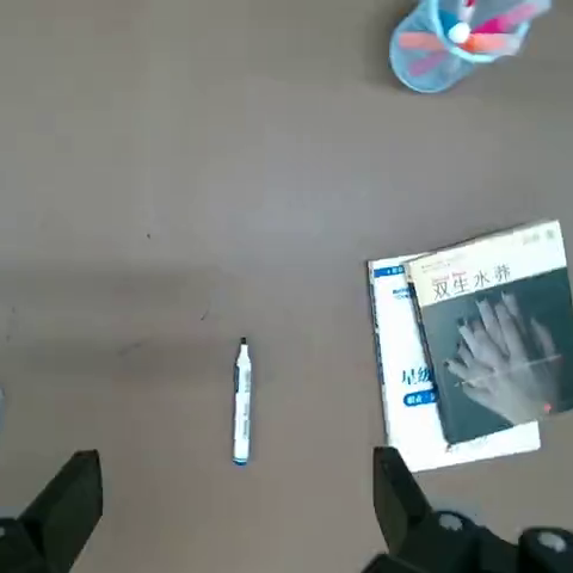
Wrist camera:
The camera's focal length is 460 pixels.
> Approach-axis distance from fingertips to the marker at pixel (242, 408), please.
0.323 meters
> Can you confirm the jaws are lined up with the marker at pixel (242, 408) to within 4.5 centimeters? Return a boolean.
False
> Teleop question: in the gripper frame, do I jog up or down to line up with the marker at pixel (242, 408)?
Down
